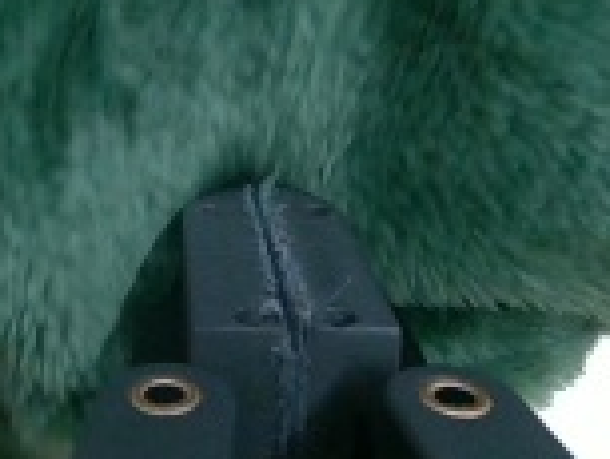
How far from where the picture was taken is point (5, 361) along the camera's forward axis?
0.090 m

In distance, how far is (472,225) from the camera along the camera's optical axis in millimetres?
106

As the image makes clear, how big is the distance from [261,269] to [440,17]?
0.040 metres

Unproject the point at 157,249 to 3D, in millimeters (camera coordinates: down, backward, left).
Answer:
(2, -94, 16)

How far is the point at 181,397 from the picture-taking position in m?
0.071

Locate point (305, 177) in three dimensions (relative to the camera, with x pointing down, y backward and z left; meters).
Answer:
(-0.006, -0.095, 0.000)

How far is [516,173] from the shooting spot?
0.337 ft

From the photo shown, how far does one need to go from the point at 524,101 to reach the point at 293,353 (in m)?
0.043

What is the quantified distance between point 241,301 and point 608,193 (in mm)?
44

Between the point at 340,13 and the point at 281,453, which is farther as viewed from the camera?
the point at 340,13

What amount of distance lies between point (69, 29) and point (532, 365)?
67 millimetres

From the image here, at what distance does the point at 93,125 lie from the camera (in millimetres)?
107

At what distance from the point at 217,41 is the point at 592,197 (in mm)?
47

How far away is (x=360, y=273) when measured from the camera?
3.35 inches

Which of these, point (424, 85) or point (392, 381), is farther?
point (424, 85)

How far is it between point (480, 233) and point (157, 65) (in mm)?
44

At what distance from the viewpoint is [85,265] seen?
0.091m

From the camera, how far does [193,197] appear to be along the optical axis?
94 millimetres

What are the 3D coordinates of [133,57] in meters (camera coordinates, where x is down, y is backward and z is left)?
(-0.022, -0.106, 0.022)

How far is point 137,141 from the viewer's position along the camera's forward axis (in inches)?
3.83
